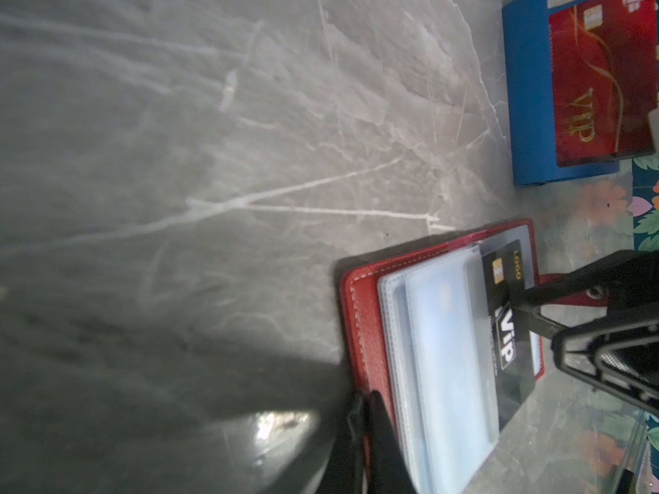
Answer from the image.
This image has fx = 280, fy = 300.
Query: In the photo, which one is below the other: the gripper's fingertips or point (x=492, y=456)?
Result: point (x=492, y=456)
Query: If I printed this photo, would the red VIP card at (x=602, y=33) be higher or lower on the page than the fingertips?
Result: higher
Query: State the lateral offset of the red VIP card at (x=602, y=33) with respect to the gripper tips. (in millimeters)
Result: right: 135 mm
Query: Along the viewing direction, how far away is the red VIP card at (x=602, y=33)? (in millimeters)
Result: 159 mm
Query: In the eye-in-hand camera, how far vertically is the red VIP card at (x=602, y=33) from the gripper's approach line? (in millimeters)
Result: up: 120 mm
